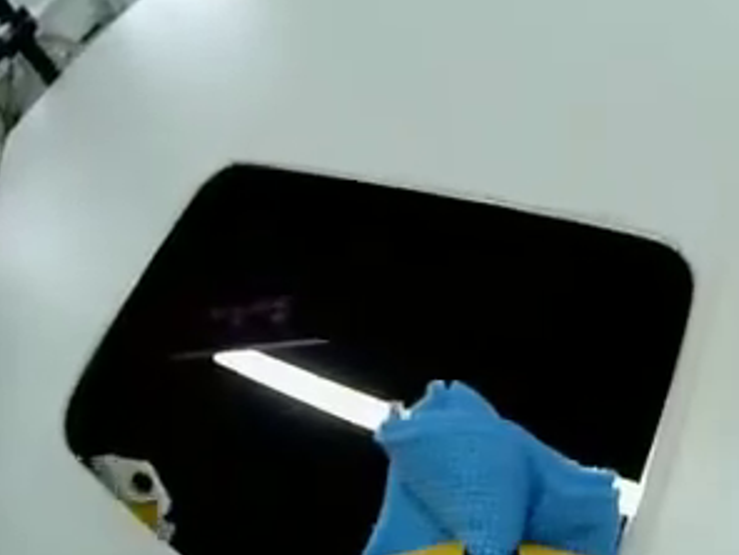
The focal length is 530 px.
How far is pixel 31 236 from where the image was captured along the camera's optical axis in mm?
344

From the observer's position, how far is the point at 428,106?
0.780 ft

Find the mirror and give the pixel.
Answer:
[388, 363]

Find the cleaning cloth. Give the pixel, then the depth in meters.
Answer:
(483, 481), 0.105 meters

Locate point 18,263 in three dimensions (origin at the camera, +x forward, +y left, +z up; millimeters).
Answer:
(329, 263, 15)

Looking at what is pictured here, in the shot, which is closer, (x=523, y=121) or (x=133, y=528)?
(x=133, y=528)

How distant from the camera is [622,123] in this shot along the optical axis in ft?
0.625

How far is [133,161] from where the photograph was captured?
1.067 feet

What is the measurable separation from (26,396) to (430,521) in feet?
0.809

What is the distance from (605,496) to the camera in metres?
0.101

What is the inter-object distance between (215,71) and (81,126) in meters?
0.169

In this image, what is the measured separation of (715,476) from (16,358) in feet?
1.135

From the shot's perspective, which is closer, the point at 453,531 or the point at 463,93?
the point at 453,531

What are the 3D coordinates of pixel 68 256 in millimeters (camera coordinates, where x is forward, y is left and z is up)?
(296, 192, 16)

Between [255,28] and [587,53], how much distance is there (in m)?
0.263

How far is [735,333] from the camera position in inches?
5.08

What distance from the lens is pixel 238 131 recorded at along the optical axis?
28.8 centimetres

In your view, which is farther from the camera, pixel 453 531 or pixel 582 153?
pixel 582 153

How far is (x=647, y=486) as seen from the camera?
0.377 feet
